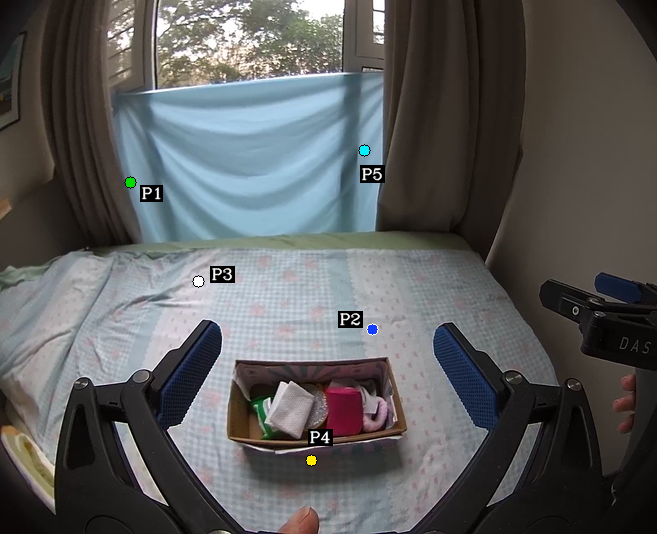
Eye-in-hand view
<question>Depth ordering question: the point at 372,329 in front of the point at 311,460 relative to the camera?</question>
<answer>No.</answer>
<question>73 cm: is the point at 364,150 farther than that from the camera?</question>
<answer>Yes.</answer>
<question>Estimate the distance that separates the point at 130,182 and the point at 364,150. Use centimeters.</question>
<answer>Around 117.6 cm.</answer>
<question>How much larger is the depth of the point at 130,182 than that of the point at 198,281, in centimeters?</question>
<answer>Around 13.2 cm.</answer>
